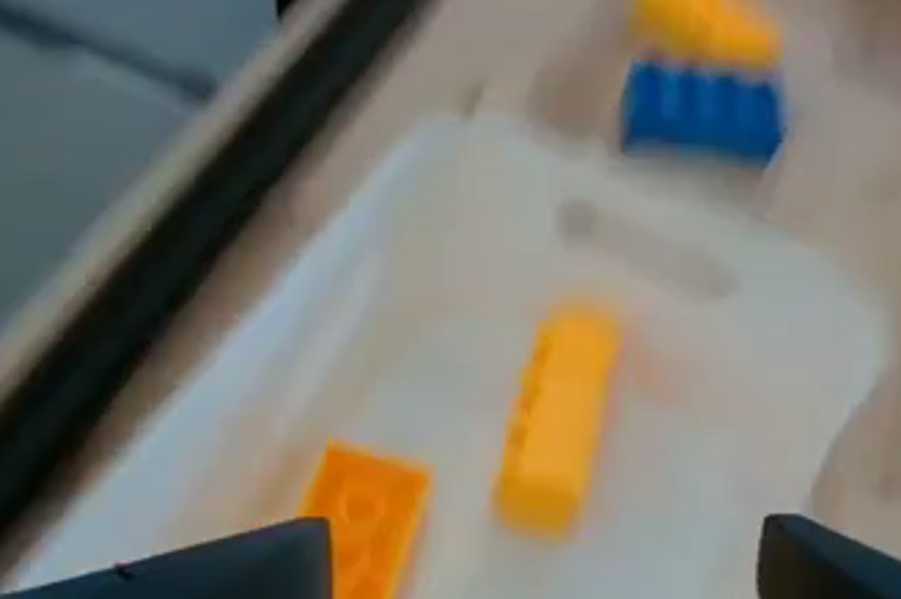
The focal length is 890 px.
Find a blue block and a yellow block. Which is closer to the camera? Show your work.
Blue block: at (707, 111), depth ~ 36.7 cm
Yellow block: at (542, 482), depth ~ 25.4 cm
Depths: 25.4 < 36.7
Answer: yellow block
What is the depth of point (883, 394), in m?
0.32
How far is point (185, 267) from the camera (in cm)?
30.0
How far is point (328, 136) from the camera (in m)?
0.35
